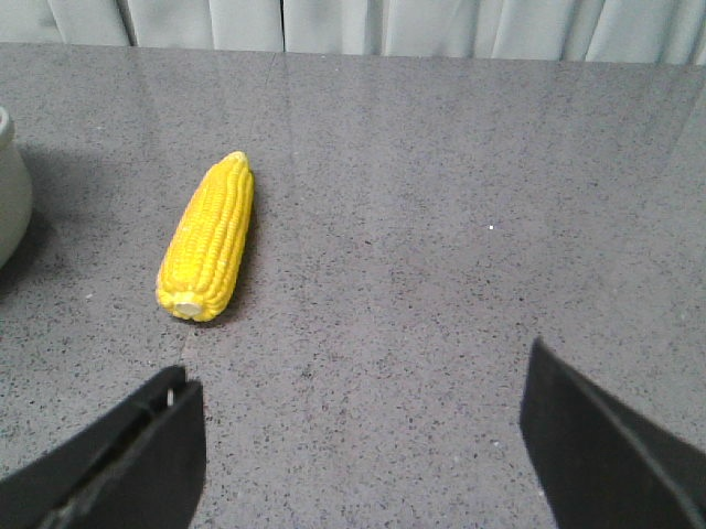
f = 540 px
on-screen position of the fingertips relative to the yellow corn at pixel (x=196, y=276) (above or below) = below
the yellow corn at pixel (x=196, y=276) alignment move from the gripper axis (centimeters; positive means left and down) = [10.5, 6.9]
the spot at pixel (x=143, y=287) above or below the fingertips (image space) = above
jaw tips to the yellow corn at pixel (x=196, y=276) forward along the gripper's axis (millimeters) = 229
